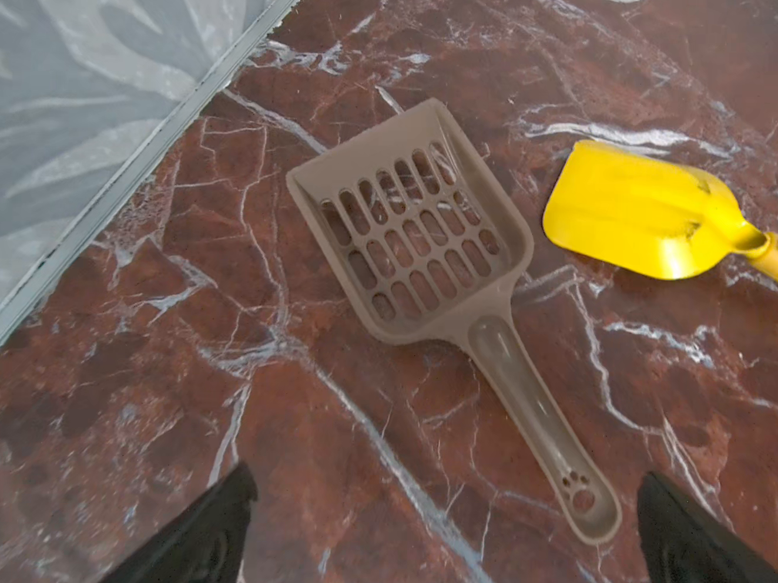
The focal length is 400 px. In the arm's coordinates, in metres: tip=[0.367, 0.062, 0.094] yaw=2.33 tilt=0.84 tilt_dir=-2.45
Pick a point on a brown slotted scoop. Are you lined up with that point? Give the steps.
Brown slotted scoop: at (419, 227)
Where the gripper would land if lowered straight down: (424, 472)
Error right in the picture ≈ -0.004 m
Error up in the picture ≈ 0.110 m
Picture right, in the arm's axes = (cos(yaw), sin(yaw)) = (cos(2.33), sin(2.33)) = (-0.688, 0.725)
Picture up, in the arm's axes = (-sin(yaw), cos(yaw)) = (-0.725, -0.688)
Move = error right × picture right + error up × picture up = -0.004 × (-0.688, 0.725) + 0.110 × (-0.725, -0.688) = (-0.077, -0.079) m
Goal = tip + move = (0.367, 0.062) + (-0.077, -0.079) = (0.290, -0.017) m
Distance to move = √((-0.077)² + (-0.079)²) = 0.110 m
Lined up (within 0.02 m)? 0.110 ≥ 0.02, so no
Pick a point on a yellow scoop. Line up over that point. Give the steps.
Yellow scoop: at (650, 215)
Where the gripper would land if lowered straight down: (424, 472)
Error right in the picture ≈ 0.110 m
Error up in the picture ≈ 0.108 m
Picture right, in the arm's axes = (cos(yaw), sin(yaw)) = (cos(2.33), sin(2.33)) = (-0.688, 0.725)
Picture up, in the arm's axes = (-sin(yaw), cos(yaw)) = (-0.725, -0.688)
Move = error right × picture right + error up × picture up = 0.110 × (-0.688, 0.725) + 0.108 × (-0.725, -0.688) = (-0.154, 0.005) m
Goal = tip + move = (0.367, 0.062) + (-0.154, 0.005) = (0.213, 0.067) m
Distance to move = √((-0.154)² + 0.005²) = 0.154 m
Lined up already (within 0.02 m)? 0.154 ≥ 0.02, so no
